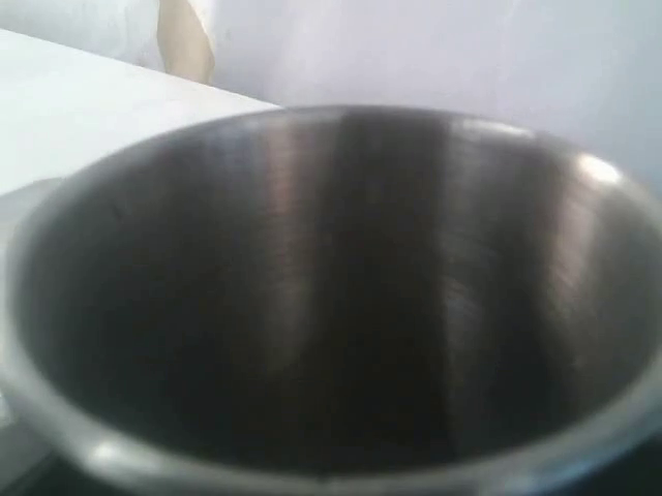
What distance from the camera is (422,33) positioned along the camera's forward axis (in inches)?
16.95

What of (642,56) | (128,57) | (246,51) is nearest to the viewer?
(642,56)

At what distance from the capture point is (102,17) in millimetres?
692

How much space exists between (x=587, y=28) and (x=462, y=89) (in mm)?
102

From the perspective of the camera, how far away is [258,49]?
1.783 ft

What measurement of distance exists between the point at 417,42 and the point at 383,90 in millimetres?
56

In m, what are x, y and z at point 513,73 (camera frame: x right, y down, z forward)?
(0.144, -0.119, 0.403)

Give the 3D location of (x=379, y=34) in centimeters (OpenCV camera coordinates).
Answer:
(4.4, -17.0, 45.5)

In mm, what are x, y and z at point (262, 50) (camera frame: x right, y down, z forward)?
(-71, -186, 541)

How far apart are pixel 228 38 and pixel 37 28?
432 millimetres

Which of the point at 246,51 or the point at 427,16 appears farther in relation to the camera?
the point at 246,51

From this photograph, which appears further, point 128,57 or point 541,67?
point 128,57

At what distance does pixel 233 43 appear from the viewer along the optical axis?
1.840 ft

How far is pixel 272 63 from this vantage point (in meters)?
0.541

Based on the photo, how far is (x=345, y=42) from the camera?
1.568 ft

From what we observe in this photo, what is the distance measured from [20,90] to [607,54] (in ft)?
1.914

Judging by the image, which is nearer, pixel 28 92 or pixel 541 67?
pixel 541 67

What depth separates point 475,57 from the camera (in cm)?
41.4

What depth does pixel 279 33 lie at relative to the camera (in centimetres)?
51.8

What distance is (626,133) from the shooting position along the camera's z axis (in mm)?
376

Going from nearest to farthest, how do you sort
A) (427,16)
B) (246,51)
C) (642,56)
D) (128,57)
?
(642,56) < (427,16) < (246,51) < (128,57)

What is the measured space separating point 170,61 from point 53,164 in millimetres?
284

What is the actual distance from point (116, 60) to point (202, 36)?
0.152m
